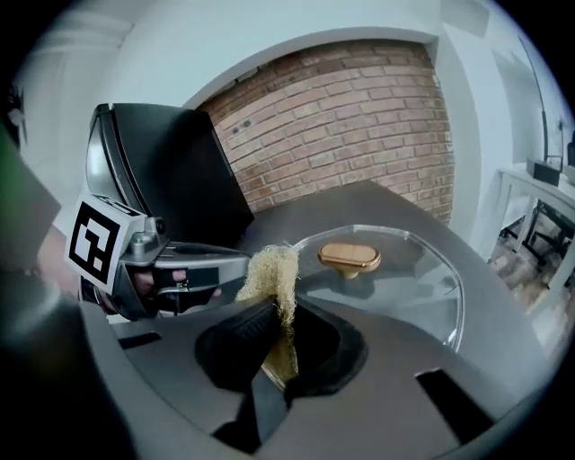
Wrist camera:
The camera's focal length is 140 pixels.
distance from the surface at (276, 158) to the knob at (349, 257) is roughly 62.3 cm
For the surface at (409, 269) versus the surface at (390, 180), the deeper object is the surface at (390, 180).
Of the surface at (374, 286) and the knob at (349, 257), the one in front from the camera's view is the knob at (349, 257).
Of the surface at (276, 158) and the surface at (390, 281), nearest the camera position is the surface at (390, 281).
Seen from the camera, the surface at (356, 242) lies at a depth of 26.1 cm.
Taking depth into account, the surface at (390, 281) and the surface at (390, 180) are 63.9 cm apart.
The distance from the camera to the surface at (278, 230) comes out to 44.7 cm.
